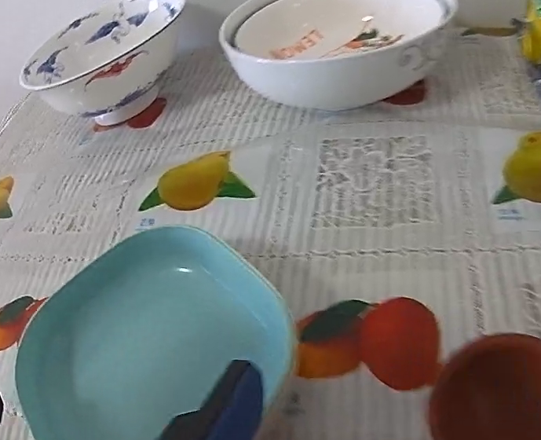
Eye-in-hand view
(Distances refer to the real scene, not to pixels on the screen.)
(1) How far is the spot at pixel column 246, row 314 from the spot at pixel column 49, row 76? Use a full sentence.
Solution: A straight line from the spot at pixel column 246, row 314 to the spot at pixel column 49, row 76 would be 37.1 cm long.
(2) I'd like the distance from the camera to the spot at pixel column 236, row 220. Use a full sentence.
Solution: In this image, the depth of the spot at pixel column 236, row 220 is roughly 32.5 cm.
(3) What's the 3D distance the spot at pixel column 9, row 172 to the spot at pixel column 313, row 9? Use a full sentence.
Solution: The spot at pixel column 9, row 172 and the spot at pixel column 313, row 9 are 35.1 cm apart.
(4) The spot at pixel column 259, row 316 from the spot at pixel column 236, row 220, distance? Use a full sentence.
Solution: A string stretched from the spot at pixel column 259, row 316 to the spot at pixel column 236, row 220 would measure 9.7 cm.
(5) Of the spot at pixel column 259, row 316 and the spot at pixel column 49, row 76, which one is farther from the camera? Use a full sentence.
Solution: Of the spot at pixel column 49, row 76 and the spot at pixel column 259, row 316, the one with the larger depth is the spot at pixel column 49, row 76.
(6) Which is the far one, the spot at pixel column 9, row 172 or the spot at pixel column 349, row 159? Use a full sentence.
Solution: Seen from the camera, of the spot at pixel column 9, row 172 and the spot at pixel column 349, row 159 the further one is the spot at pixel column 9, row 172.
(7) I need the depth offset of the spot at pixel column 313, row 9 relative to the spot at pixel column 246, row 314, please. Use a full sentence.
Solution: The depth gap between the spot at pixel column 246, row 314 and the farther spot at pixel column 313, row 9 is 19.2 cm.
